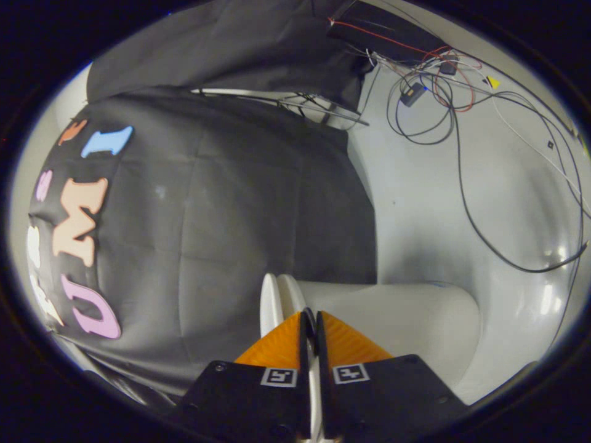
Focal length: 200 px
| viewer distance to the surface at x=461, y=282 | 21 centimeters |
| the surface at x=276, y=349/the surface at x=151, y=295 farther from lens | the surface at x=151, y=295 |
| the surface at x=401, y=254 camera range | 40 centimeters |
